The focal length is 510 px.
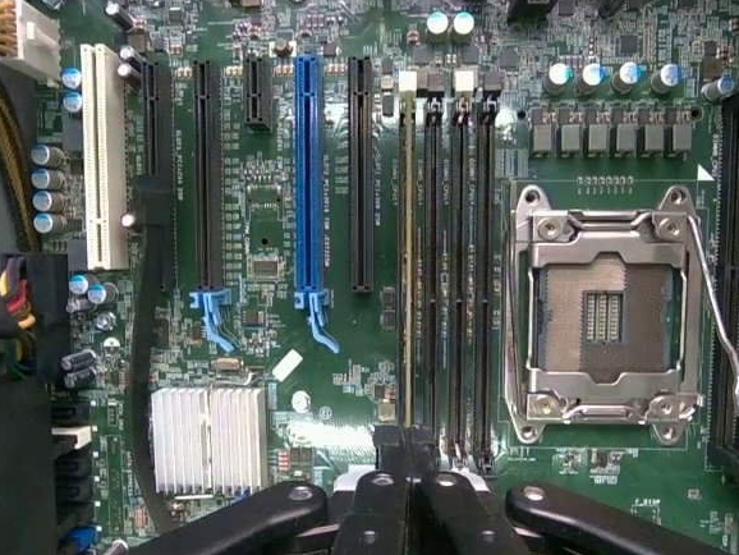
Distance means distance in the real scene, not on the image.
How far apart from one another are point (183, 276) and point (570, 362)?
0.532 ft

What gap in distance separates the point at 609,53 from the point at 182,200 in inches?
7.11

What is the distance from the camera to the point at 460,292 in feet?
0.660

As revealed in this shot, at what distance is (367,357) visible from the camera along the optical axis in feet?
0.680

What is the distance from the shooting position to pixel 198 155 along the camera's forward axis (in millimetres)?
201

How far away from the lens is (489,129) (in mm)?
197

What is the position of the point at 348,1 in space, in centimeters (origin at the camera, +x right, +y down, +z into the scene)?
(-0.8, -11.0, 20.2)

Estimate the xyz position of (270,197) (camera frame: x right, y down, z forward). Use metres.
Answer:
(-0.040, -0.033, 0.207)

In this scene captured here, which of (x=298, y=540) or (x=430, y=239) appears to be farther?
(x=430, y=239)

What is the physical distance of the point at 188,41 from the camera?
0.677 feet

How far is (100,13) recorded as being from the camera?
208mm

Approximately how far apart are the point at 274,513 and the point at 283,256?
129 mm

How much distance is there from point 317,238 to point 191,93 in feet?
0.263

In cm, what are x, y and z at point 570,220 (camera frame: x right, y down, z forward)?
(7.8, -2.2, 19.5)

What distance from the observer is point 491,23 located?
7.83 inches

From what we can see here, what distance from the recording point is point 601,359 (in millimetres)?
198

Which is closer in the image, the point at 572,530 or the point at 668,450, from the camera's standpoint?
the point at 572,530

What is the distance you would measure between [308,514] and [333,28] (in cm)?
18.1

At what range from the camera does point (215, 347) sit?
0.211 metres

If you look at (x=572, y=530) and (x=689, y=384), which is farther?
(x=689, y=384)

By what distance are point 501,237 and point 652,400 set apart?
0.287 feet
